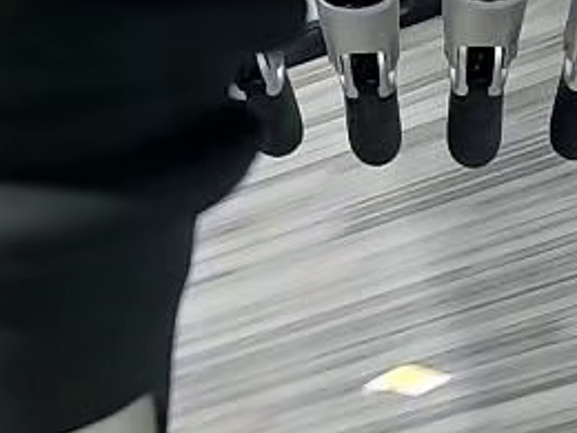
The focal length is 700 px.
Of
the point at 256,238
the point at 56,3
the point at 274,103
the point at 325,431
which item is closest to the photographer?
the point at 56,3

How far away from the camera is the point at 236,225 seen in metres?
0.77

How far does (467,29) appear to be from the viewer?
0.522 feet

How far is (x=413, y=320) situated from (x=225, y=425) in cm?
21.0

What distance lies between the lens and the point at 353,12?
145mm

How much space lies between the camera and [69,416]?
0.209 ft

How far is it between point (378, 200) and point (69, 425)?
0.66 meters

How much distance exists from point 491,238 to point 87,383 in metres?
0.62

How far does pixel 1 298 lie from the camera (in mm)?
58

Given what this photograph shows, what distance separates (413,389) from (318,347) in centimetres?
10.6

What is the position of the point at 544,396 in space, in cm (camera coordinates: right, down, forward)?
(22.3, 15.7, 57.5)

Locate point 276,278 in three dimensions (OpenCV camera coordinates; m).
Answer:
(-0.012, 0.063, 0.723)

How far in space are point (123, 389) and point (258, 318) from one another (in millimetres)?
651

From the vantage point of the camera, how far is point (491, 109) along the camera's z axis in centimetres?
18.9

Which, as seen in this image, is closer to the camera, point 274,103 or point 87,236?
point 87,236

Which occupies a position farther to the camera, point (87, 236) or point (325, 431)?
point (325, 431)

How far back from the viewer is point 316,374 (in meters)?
0.67

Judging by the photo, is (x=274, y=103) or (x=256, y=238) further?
(x=256, y=238)

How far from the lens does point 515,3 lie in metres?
0.15

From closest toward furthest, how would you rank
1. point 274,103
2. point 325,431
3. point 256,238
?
point 274,103 < point 325,431 < point 256,238

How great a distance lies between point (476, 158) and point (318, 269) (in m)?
0.50

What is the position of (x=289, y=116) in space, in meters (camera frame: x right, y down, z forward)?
(0.001, -0.026, 0.190)

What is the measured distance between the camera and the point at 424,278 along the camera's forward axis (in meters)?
0.66
